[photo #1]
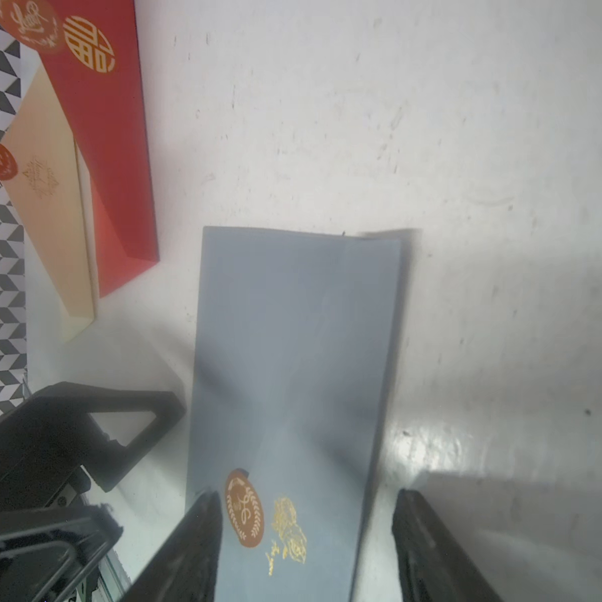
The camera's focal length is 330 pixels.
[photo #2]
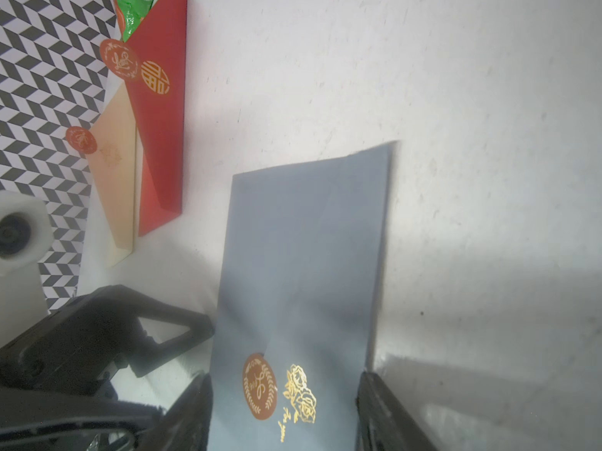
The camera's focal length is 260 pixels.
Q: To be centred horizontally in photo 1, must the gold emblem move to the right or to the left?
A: right
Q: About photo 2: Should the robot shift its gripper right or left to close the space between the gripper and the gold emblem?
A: left
